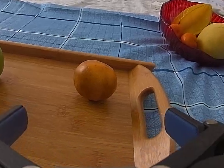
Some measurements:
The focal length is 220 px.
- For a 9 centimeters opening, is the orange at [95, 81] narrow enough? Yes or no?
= Yes
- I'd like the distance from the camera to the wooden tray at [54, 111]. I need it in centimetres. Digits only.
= 25.2
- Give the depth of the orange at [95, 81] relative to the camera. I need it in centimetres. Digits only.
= 25.4
